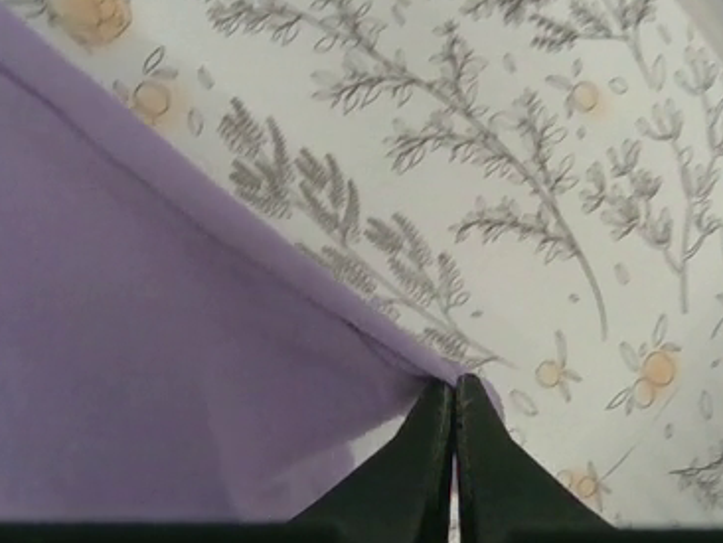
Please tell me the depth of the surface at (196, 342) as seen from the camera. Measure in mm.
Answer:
Around 205 millimeters
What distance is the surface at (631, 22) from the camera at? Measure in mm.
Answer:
Around 249 millimeters
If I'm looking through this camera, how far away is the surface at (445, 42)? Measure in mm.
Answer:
Around 232 millimeters
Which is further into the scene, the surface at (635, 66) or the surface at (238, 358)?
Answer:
The surface at (635, 66)
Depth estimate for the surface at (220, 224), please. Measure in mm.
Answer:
Around 207 millimeters
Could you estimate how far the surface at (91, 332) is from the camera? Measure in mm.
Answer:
Around 198 millimeters
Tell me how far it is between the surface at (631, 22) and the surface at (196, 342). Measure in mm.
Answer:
Around 170 millimeters
